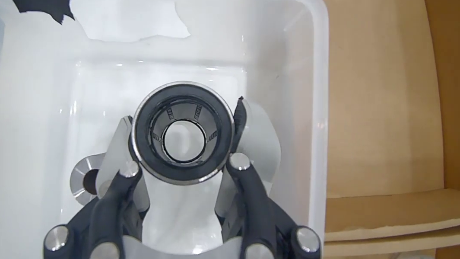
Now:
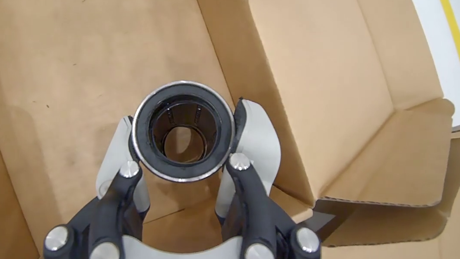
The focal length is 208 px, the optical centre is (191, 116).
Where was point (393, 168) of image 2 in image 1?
out of view
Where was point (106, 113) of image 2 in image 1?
[353, 94]
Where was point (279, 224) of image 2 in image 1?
on the gripper
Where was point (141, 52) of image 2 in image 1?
[389, 56]
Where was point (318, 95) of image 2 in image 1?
out of view
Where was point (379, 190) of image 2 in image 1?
out of view
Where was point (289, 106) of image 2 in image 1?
out of view
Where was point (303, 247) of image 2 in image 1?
on the gripper
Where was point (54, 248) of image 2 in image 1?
on the gripper
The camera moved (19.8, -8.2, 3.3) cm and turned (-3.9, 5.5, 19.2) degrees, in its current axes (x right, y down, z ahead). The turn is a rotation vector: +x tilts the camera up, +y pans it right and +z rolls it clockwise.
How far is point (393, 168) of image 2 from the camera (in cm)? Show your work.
In image 1: out of view, so can't triangulate
Estimated depth: about 12.7 cm
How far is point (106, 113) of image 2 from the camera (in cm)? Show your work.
In image 1: (353, 94)
Lens distortion: too large to triangulate
Estimated depth: about 17.6 cm
